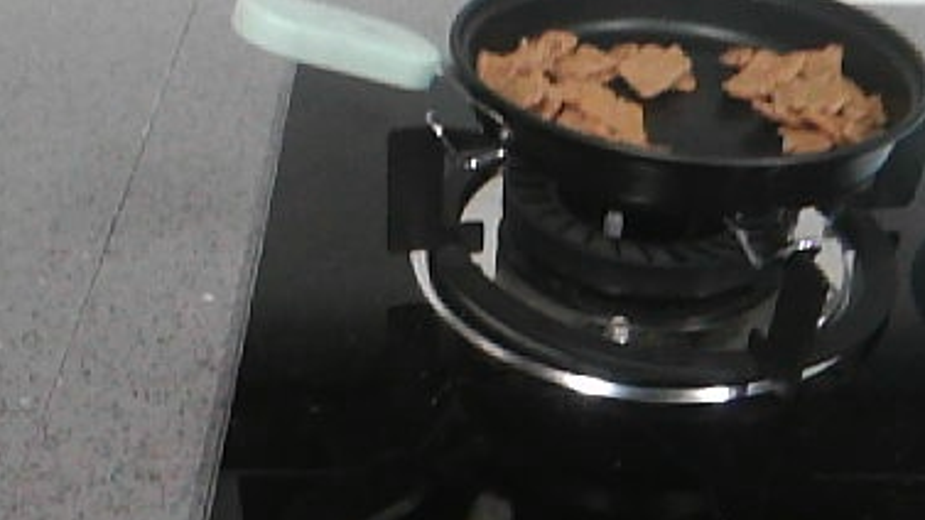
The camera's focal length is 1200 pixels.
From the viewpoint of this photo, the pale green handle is 35.2 centimetres away.
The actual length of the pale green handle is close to 6.3 centimetres.
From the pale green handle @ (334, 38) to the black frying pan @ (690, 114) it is 13.8 centimetres.
